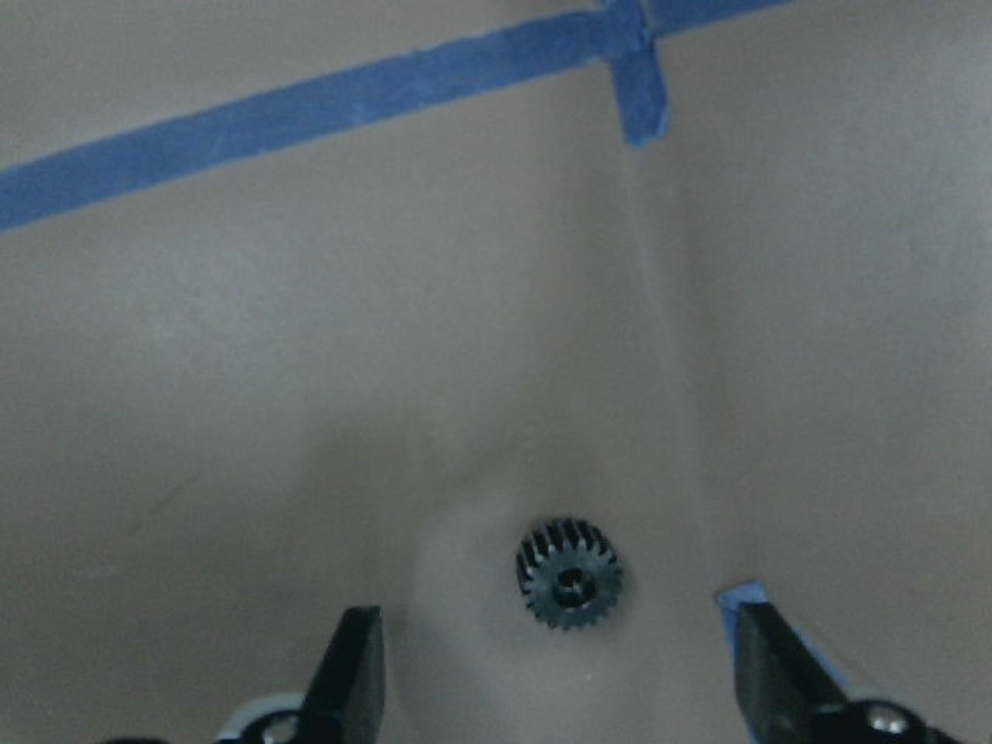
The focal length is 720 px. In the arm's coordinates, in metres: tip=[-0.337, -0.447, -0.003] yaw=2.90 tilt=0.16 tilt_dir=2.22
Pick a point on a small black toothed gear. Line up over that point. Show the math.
Small black toothed gear: pixel (569, 574)
Where the gripper would land: (555, 632)
Offset right in the image: about 0.003 m
Offset up in the image: about 0.013 m
Image right, in the arm's axes = (cos(yaw), sin(yaw)) = (cos(2.90), sin(2.90)) = (-0.971, 0.239)
Image up, in the arm's axes = (-sin(yaw), cos(yaw)) = (-0.239, -0.971)
Move = offset right * image right + offset up * image up = 0.003 * (-0.971, 0.239) + 0.013 * (-0.239, -0.971) = (-0.006, -0.012) m
Goal = tip + move = (-0.337, -0.447) + (-0.006, -0.012) = (-0.343, -0.459) m
Length of the move = sqrt((-0.006)^2 + (-0.012)^2) = 0.013 m
Already lined up (within 0.02 m)? 0.013 < 0.02, so yes
